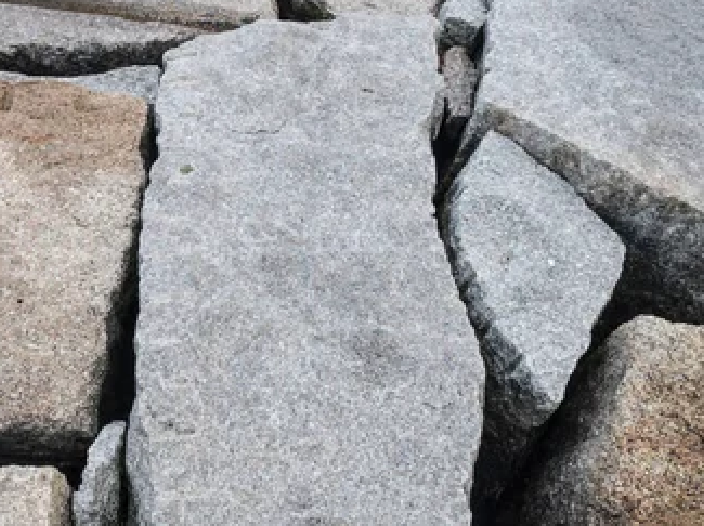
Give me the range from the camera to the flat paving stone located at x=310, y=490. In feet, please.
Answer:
7.8
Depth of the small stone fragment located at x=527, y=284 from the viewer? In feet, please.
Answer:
9.0
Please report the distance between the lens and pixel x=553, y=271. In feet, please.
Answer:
9.1
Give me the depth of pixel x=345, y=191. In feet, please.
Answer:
9.4
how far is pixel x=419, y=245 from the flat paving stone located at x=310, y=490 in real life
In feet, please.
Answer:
2.0
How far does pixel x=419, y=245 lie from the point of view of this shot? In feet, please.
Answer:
9.1
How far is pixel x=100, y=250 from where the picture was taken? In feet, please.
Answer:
9.1
